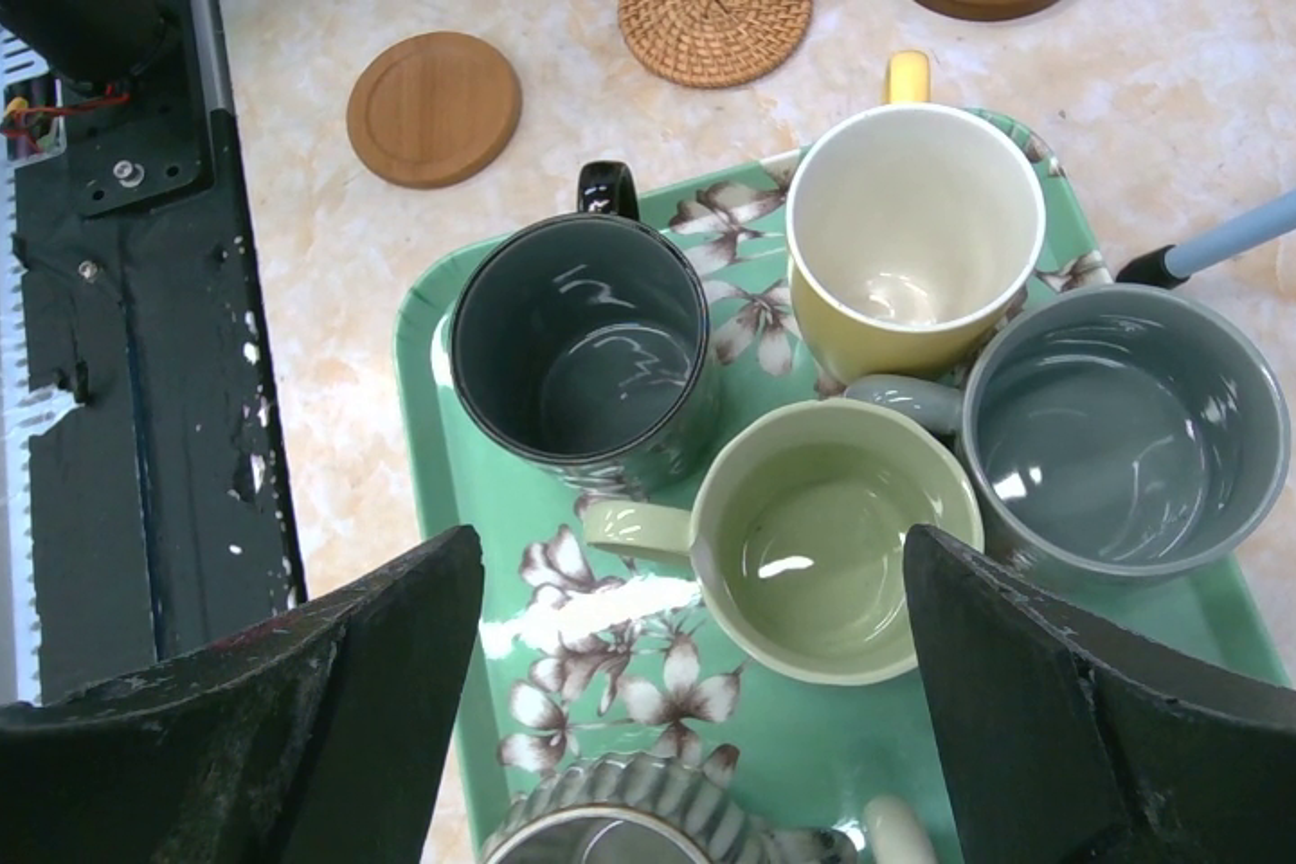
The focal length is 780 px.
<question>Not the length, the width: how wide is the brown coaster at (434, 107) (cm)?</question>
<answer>about 8.9 cm</answer>
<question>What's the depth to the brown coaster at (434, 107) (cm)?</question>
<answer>about 39.4 cm</answer>
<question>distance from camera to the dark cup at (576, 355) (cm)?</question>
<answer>about 34.0 cm</answer>
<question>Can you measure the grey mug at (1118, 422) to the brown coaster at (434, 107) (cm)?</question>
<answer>about 35.3 cm</answer>
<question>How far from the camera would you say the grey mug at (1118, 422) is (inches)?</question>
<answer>about 11.8 in</answer>
